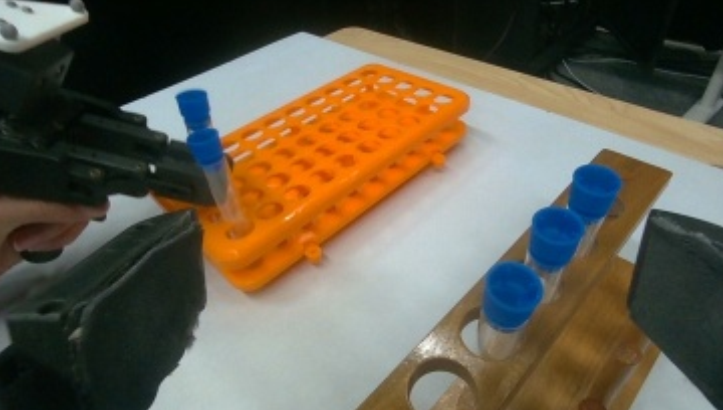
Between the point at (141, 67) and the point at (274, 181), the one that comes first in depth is the point at (274, 181).
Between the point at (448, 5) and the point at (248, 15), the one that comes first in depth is the point at (248, 15).
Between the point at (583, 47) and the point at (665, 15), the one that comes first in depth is the point at (665, 15).
